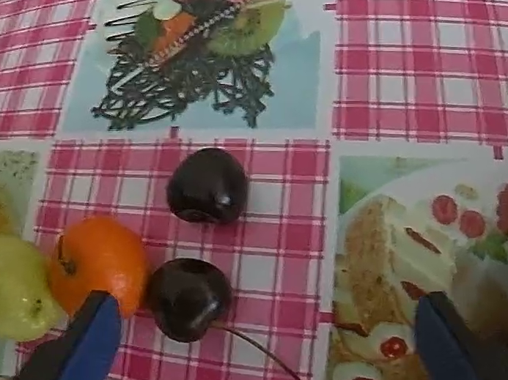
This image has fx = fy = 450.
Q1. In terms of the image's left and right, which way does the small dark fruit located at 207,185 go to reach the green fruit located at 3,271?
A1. Left.

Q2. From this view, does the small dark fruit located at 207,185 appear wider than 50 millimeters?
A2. No.

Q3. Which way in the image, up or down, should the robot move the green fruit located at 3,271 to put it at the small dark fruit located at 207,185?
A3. Up.

